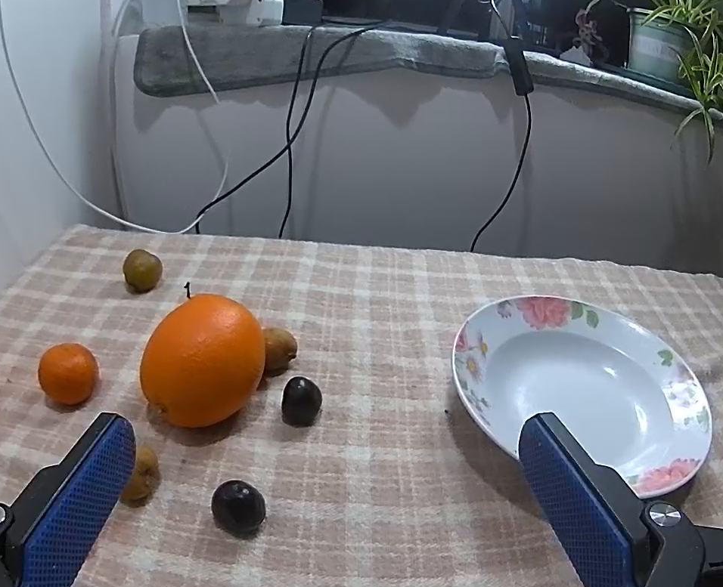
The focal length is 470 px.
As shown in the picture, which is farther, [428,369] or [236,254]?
[236,254]

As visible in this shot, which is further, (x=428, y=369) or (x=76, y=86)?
(x=76, y=86)

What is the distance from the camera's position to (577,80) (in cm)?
47.4

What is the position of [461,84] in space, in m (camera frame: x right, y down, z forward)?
(0.119, -0.240, 0.489)

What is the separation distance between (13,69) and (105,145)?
0.209 m

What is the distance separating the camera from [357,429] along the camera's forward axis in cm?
25.2

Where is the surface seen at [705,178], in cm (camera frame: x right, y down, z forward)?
(52.4, -16.7, 54.2)

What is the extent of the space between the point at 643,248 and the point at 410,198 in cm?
37.4

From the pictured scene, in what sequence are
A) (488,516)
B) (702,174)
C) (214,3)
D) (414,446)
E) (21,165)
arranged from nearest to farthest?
(488,516) < (414,446) < (21,165) < (214,3) < (702,174)

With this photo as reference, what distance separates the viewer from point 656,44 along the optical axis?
0.502 m

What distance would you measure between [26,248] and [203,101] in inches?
10.40

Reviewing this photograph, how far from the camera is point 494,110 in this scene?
0.505m

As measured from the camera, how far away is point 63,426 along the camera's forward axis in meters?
0.219

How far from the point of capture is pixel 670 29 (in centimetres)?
47.2

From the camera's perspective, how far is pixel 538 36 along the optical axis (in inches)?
42.22

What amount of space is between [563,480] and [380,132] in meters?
0.492

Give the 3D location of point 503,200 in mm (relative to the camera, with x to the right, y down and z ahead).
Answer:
(183, -118, 569)

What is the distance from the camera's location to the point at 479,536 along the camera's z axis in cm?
19.6

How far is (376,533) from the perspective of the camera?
7.70 inches

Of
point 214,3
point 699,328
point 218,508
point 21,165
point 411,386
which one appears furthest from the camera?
point 214,3

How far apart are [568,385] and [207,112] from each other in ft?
1.555

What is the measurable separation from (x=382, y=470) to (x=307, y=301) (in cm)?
15.7
